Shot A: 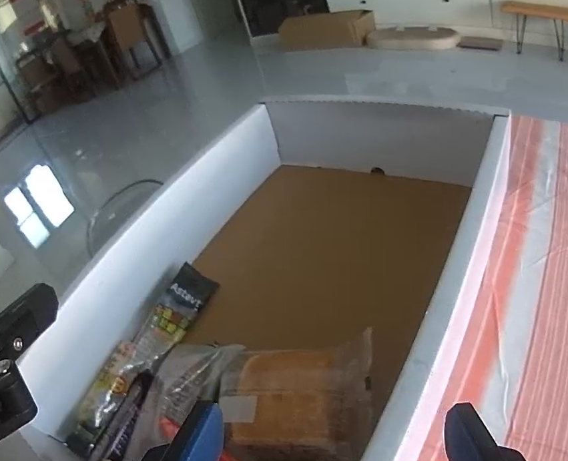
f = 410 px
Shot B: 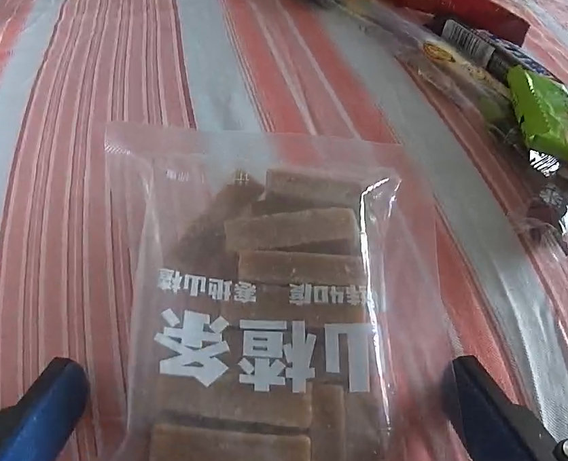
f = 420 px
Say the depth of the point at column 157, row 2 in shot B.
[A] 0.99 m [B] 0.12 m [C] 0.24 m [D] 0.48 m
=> [C]
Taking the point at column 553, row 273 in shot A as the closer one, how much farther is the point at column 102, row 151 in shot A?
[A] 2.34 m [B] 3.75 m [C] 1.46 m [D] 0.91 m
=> [A]
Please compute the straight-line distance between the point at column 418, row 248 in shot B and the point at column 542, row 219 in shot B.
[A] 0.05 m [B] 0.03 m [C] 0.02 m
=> [A]
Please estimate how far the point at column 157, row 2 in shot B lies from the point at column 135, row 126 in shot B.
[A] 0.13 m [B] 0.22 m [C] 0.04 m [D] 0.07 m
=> [A]
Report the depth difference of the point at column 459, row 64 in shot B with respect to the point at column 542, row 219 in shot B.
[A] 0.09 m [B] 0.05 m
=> [B]
